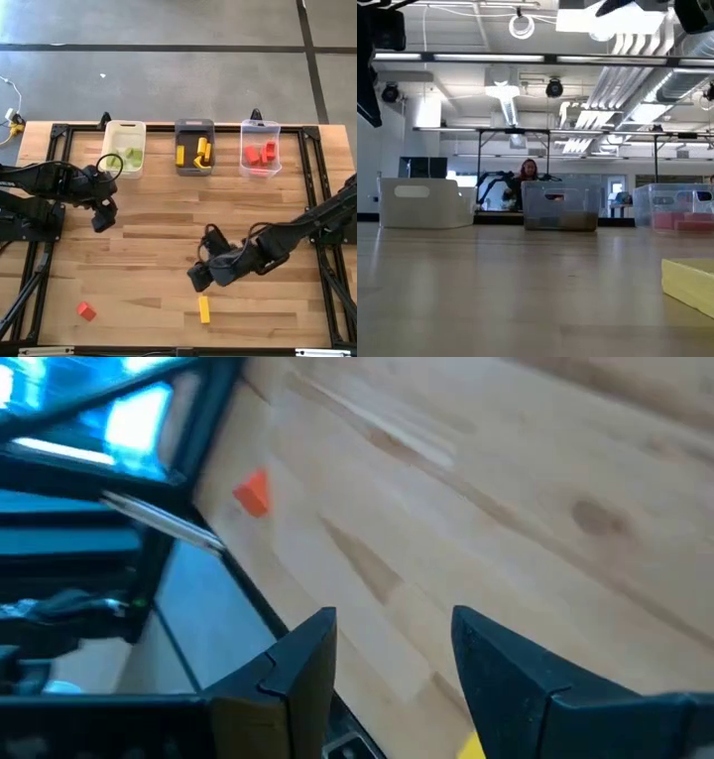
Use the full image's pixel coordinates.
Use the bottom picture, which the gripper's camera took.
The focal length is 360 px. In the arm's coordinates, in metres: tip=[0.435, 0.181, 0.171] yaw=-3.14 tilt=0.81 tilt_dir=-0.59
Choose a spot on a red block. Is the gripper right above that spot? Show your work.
Red block: pixel (251, 492)
Going straight down, the gripper lands at: (550, 599)
Error right in the image ≈ -0.303 m
Error up in the image ≈ 0.112 m
Image right, in the arm's axes = (cos(yaw), sin(yaw)) = (cos(-3.14), sin(-3.14)) = (-1.000, -0.002)
Image up, in the arm's axes = (-sin(yaw), cos(yaw)) = (0.002, -1.000)
Move = error right · image right + error up · image up = -0.303 · (-1.000, -0.002) + 0.112 · (0.002, -1.000) = (0.303, -0.111) m
Goal = tip + move = (0.435, 0.181) + (0.303, -0.111) = (0.738, 0.070) m
Distance to move = √(0.303² + (-0.111)²) = 0.323 m
Lined up (within 0.02 m)? 0.323 ≥ 0.02, so no
